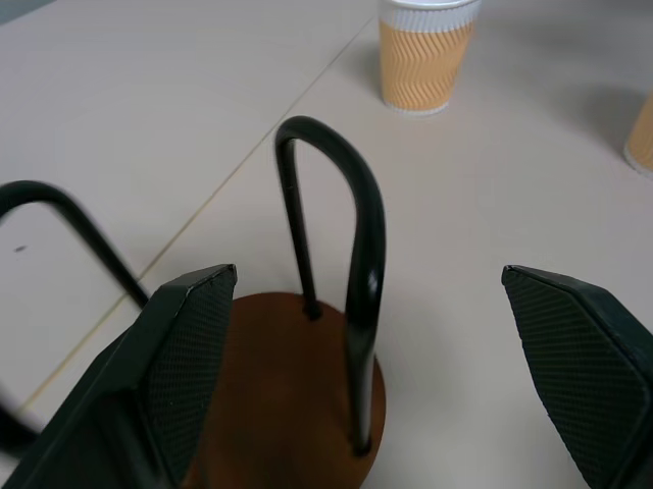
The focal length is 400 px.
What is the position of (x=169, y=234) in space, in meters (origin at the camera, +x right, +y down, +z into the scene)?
(-0.100, -0.008, 0.260)

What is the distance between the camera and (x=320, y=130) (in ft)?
0.313

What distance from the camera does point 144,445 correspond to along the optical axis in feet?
0.199

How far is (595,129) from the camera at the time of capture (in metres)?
0.294

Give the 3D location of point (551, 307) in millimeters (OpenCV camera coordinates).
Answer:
(46, 12, 82)

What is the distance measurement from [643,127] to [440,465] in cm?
23.1

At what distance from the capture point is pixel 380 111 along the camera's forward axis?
0.326 metres

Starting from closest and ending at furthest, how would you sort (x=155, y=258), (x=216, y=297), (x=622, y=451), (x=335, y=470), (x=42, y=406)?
(x=622, y=451)
(x=216, y=297)
(x=335, y=470)
(x=42, y=406)
(x=155, y=258)

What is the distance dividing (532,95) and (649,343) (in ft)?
1.046

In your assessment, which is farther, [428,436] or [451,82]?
[451,82]

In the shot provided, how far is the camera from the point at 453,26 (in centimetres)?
25.9

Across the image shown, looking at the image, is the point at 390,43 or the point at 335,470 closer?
the point at 335,470

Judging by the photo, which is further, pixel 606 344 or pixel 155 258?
pixel 155 258

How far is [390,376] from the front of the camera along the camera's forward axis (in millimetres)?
187

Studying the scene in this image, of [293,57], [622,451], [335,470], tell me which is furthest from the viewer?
[293,57]

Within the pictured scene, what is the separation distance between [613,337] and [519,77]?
34.2 centimetres

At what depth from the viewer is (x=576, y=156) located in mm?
278

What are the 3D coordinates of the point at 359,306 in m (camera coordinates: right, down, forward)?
(0.007, 0.012, 0.082)

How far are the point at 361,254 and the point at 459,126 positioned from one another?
0.264m

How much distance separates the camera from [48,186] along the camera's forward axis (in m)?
0.103

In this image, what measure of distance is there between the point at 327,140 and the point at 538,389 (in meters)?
0.073

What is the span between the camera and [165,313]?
7.0 centimetres

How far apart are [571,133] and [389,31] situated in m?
0.153
